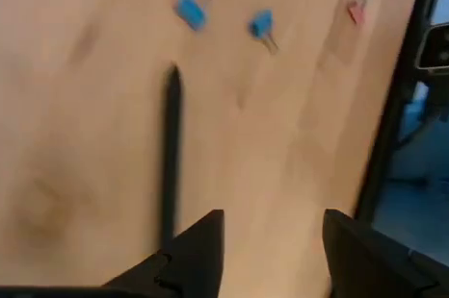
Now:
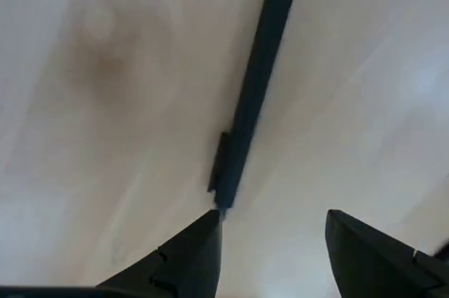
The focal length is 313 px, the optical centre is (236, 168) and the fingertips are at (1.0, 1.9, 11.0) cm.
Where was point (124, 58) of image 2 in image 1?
[60, 224]
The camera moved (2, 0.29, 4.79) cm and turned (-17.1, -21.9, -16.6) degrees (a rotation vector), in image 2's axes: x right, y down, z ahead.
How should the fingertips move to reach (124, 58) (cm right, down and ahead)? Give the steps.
Same point in image 1: (60, 224)
Lens distortion: small
Without the rotation = (60, 224) rotated by (17.1, 21.9, 16.6) degrees = (199, 98)
Disparity in x = 199 - 124 = 75 px
Pixels from centre = 199 - 236 = -37 px
Depth = (focal length * move right - pixels from centre * move ahead) / disparity = (313 * 2 - (-37) * 4.79) / 75 = (626 - (-177.23)) / 75 = 803.23 / 75 = 10.7 cm
Right of the camera = (x - centre x) * depth / focal length = (124 - 236) * 10.7 / 313 = -3.8 cm
Down from the camera = (y - centre y) * depth / focal length = (58 - 168) * 10.7 / 313 = -3.8 cm
From the fingertips = (right, down, depth) - fingertips = (-3.8, -3.8, 10.7) - (1.0, 1.9, 11.0) = (-4.8, -5.7, -0.3) cm
Would closing now pinch that exact spot? no
